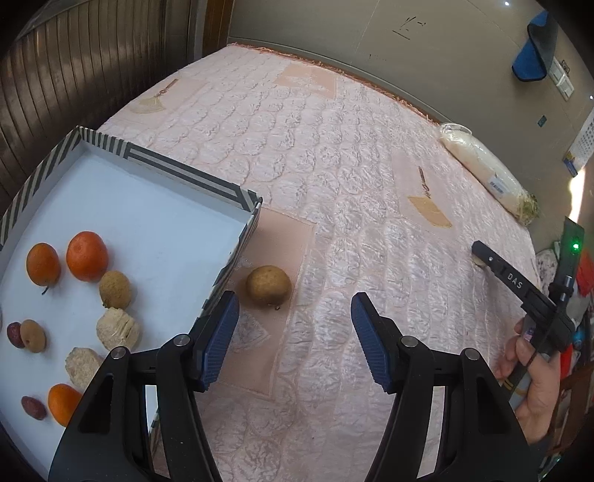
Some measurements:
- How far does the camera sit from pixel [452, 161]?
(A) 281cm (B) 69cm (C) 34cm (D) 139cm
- (C) 34cm
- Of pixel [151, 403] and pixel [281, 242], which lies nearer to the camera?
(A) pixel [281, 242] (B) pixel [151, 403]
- (B) pixel [151, 403]
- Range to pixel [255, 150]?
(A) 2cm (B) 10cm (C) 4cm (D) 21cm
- (D) 21cm
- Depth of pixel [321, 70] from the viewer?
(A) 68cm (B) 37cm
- (B) 37cm
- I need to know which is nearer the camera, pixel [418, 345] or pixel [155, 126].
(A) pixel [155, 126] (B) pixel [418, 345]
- (B) pixel [418, 345]
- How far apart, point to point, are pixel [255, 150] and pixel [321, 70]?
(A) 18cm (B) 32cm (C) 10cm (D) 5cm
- (B) 32cm
